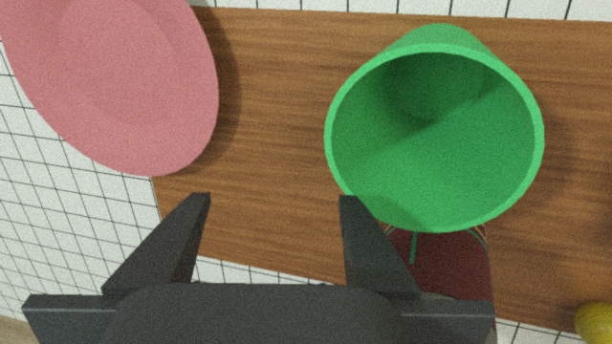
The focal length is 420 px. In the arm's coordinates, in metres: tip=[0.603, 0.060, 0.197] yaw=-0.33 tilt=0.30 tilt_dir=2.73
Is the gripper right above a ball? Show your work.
Ball: at (595, 322)
Spot straight below the gripper: (334, 103)
Error right in the picture ≈ 0.182 m
Error up in the picture ≈ -0.113 m
Picture right, in the arm's axes = (cos(yaw), sin(yaw)) = (cos(-0.33), sin(-0.33)) = (0.946, -0.324)
Picture up, in the arm's axes = (-sin(yaw), cos(yaw)) = (0.324, 0.946)
Move = error right × picture right + error up × picture up = 0.182 × (0.946, -0.324) + (-0.113) × (0.324, 0.946) = (0.136, -0.166) m
Goal = tip + move = (0.603, 0.060) + (0.136, -0.166) = (0.739, -0.106) m
Length of the move = √(0.136² + (-0.166)²) = 0.215 m
Lined up (within 0.02 m)? 0.215 ≥ 0.02, so no
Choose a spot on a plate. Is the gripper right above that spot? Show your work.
Plate: at (117, 77)
Spot straight below the gripper: (334, 103)
Error right in the picture ≈ -0.160 m
Error up in the picture ≈ -0.002 m
Picture right, in the arm's axes = (cos(yaw), sin(yaw)) = (cos(-0.33), sin(-0.33)) = (0.946, -0.324)
Picture up, in the arm's axes = (-sin(yaw), cos(yaw)) = (0.324, 0.946)
Move = error right × picture right + error up × picture up = -0.160 × (0.946, -0.324) + (-0.002) × (0.324, 0.946) = (-0.152, 0.050) m
Goal = tip + move = (0.603, 0.060) + (-0.152, 0.050) = (0.451, 0.110) m
Length of the move = √((-0.152)² + 0.050²) = 0.160 m
Lined up (within 0.02 m)? 0.160 ≥ 0.02, so no
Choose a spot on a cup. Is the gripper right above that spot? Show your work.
Cup: at (434, 133)
Spot straight below the gripper: (334, 103)
Error right in the picture ≈ 0.063 m
Error up in the picture ≈ -0.002 m
Picture right, in the arm's axes = (cos(yaw), sin(yaw)) = (cos(-0.33), sin(-0.33)) = (0.946, -0.324)
Picture up, in the arm's axes = (-sin(yaw), cos(yaw)) = (0.324, 0.946)
Move = error right × picture right + error up × picture up = 0.063 × (0.946, -0.324) + (-0.002) × (0.324, 0.946) = (0.059, -0.022) m
Goal = tip + move = (0.603, 0.060) + (0.059, -0.022) = (0.662, 0.038) m
Length of the move = √(0.059² + (-0.022)²) = 0.063 m
Lined up (within 0.02 m)? 0.063 ≥ 0.02, so no
